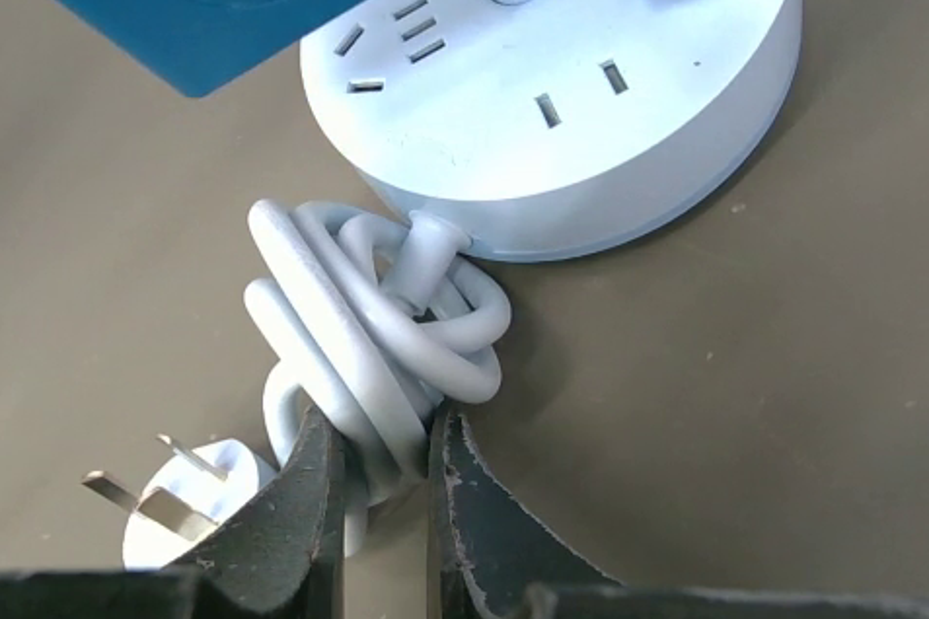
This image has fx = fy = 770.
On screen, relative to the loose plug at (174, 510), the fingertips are higher.
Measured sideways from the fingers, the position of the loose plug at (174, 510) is 48 millimetres left.
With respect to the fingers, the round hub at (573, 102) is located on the right.
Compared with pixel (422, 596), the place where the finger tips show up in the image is higher.
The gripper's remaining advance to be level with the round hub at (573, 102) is 36 millimetres.
